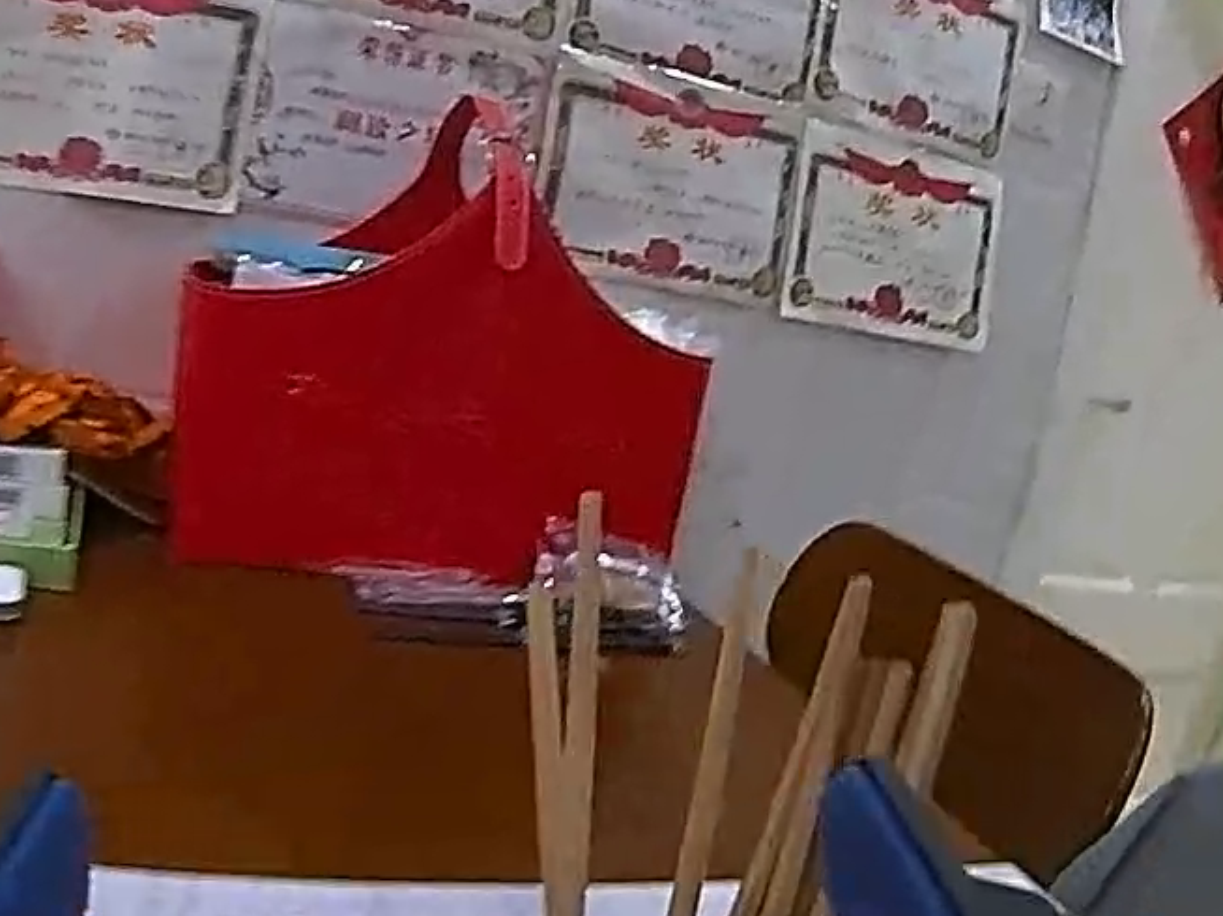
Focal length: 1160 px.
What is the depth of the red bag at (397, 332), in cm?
88.7
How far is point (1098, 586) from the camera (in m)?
1.536
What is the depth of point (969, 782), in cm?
81.2
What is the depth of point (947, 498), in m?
1.273
